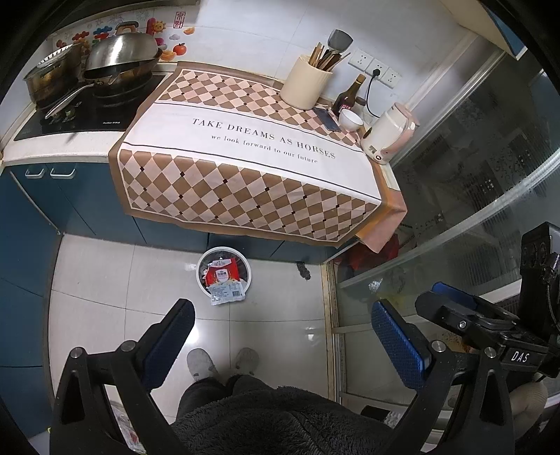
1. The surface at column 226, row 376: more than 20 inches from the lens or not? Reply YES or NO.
YES
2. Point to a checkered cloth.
column 252, row 165
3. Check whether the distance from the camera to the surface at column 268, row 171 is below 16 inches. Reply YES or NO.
NO
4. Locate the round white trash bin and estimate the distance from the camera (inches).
column 245, row 261, 38 inches
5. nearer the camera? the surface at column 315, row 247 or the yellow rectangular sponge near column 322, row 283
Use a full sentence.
I don't see the yellow rectangular sponge anywhere in the frame.
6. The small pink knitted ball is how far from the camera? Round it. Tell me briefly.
I can't spot any small pink knitted ball.
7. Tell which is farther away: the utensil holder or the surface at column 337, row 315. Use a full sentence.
Of the utensil holder and the surface at column 337, row 315, the more remote from the camera is the surface at column 337, row 315.
